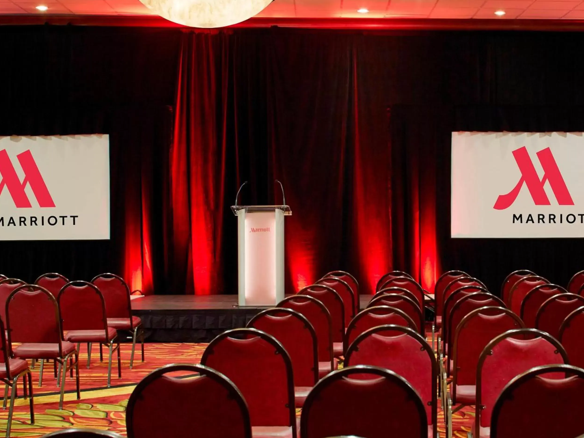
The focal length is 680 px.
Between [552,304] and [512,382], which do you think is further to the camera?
[552,304]

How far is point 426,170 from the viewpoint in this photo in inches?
475

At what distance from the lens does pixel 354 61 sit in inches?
474

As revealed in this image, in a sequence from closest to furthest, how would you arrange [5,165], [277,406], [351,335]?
[277,406] → [351,335] → [5,165]

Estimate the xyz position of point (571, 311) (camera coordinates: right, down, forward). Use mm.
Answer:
(2157, 712, 5294)

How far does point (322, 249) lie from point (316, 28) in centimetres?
389

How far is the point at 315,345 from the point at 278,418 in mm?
730

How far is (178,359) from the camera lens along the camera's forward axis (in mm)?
8022

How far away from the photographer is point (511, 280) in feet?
27.2

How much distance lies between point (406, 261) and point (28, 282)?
669 centimetres

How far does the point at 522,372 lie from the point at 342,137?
8693mm

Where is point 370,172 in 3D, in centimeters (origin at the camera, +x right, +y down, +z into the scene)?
(138, -83, 1205)

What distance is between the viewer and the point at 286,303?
5.23 meters

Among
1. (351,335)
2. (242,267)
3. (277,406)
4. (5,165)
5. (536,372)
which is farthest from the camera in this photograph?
(5,165)

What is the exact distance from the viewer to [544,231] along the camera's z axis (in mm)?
11903

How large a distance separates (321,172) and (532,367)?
862 centimetres

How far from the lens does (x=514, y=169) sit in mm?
11978

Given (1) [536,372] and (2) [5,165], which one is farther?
(2) [5,165]

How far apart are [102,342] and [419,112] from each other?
7414mm

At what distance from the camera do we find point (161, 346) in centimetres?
921

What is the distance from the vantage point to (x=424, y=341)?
3.53m

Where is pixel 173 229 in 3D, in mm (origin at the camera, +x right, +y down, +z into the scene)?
(-2076, 188, 11908)

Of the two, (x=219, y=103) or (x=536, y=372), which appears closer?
(x=536, y=372)
